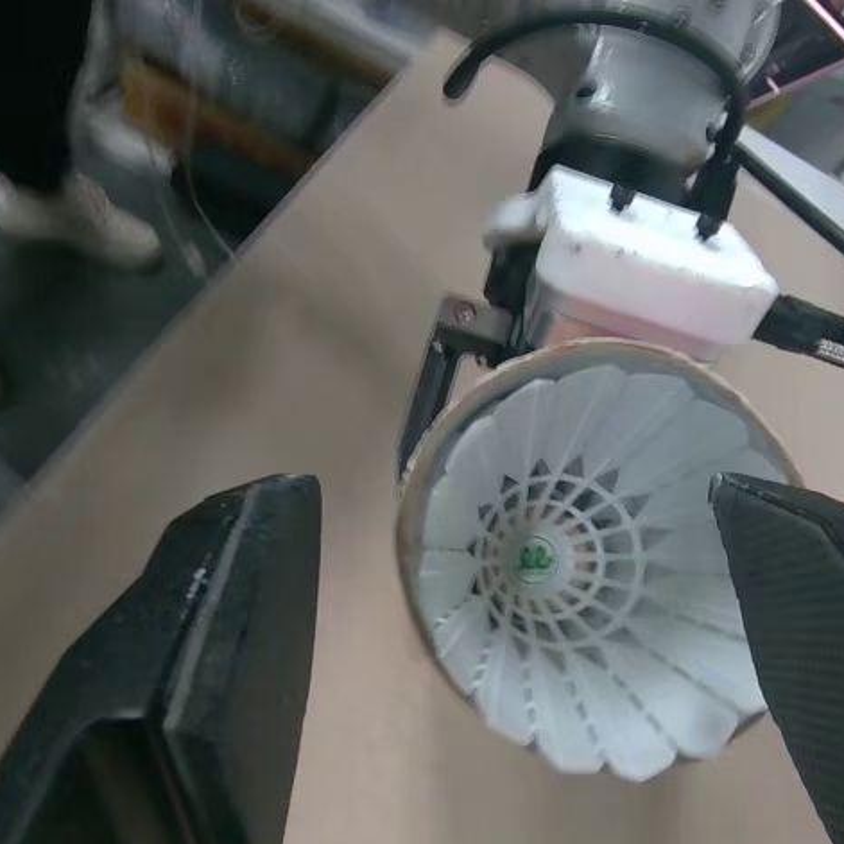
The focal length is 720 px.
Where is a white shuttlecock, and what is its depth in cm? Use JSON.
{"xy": [565, 565], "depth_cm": 13.5}
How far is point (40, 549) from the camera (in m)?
0.198
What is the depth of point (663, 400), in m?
0.121
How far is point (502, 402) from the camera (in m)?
0.119
